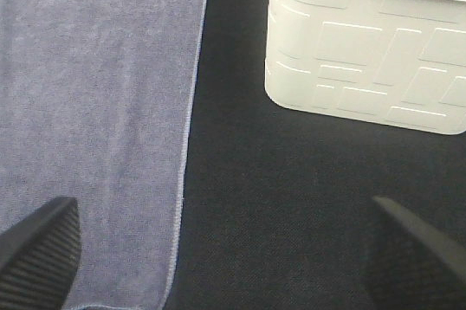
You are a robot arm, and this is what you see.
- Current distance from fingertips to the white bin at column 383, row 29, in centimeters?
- Approximately 28.7 centimeters
